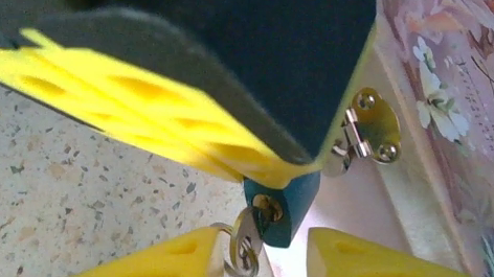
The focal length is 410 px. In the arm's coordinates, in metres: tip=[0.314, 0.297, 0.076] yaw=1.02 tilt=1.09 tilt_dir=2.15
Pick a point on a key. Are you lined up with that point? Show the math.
Key: pixel (248, 236)
Going straight down, the gripper lands at: (259, 248)
Gap right in the picture ≈ -0.004 m
Gap up in the picture ≈ 0.002 m
Picture right, in the arm's axes = (cos(yaw), sin(yaw)) = (cos(1.02), sin(1.02)) = (0.523, 0.852)
Picture up, in the arm's axes = (-sin(yaw), cos(yaw)) = (-0.852, 0.523)
Move = gap right × picture right + gap up × picture up = -0.004 × (0.523, 0.852) + 0.002 × (-0.852, 0.523) = (-0.004, -0.002) m
New position = tip + move = (0.314, 0.297) + (-0.004, -0.002) = (0.310, 0.295) m
Distance to move = √((-0.004)² + (-0.002)²) = 0.004 m
Lined up (within 0.02 m)? 0.004 < 0.02, so yes
